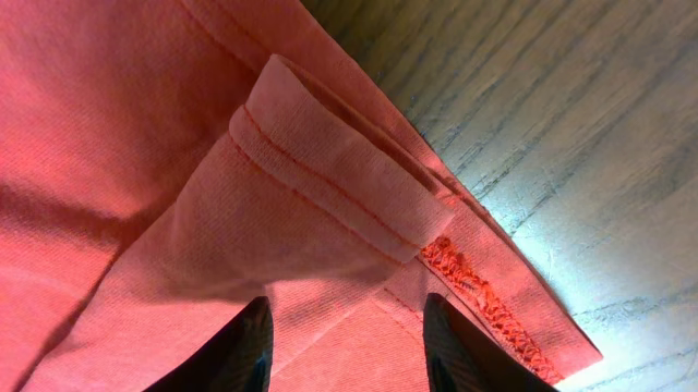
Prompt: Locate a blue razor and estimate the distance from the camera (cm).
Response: I can't see the blue razor here.

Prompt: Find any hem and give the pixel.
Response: x=434, y=225

